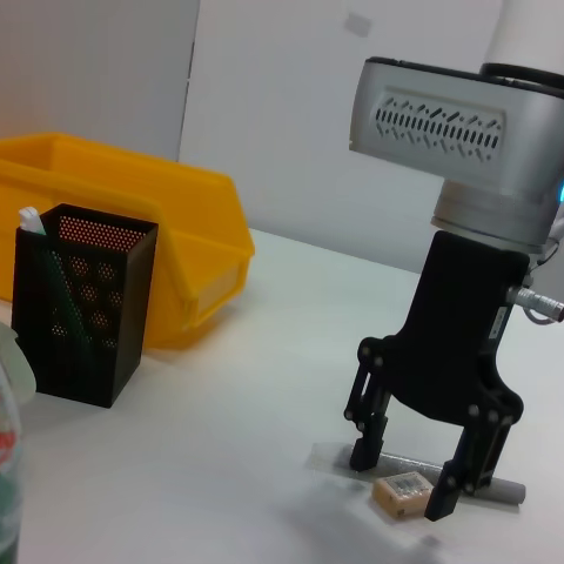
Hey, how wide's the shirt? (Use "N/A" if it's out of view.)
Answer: N/A
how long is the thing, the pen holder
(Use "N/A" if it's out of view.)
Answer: 13 cm.
